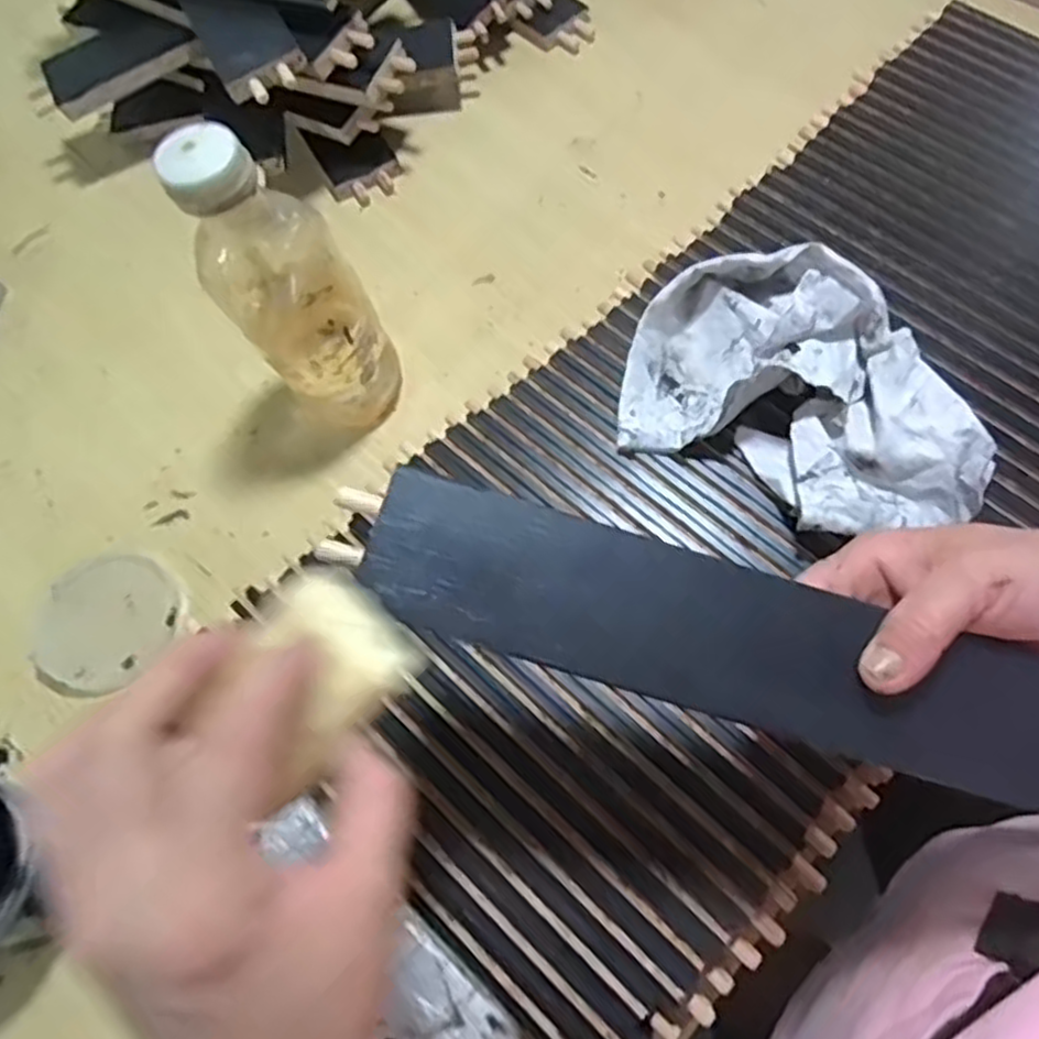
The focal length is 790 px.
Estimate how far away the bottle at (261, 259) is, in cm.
45.4
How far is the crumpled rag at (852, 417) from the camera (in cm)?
44.5
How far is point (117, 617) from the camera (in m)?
0.473
